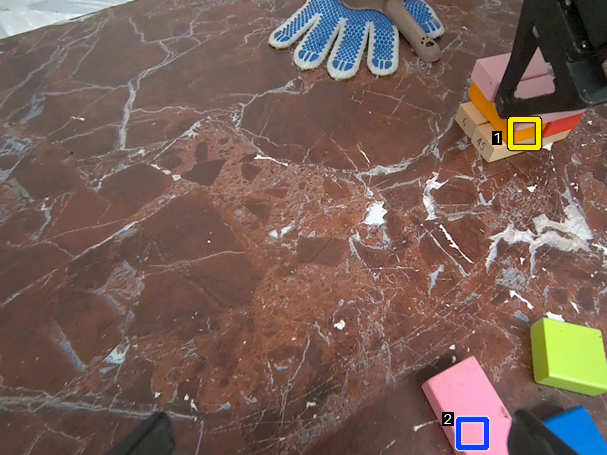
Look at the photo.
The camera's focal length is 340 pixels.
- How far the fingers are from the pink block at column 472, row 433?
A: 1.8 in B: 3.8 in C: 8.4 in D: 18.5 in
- B
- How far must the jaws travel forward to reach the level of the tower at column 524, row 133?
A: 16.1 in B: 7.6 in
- B
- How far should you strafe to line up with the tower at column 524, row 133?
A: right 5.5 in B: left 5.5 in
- A
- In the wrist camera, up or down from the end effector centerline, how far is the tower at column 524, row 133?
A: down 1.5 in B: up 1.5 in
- B
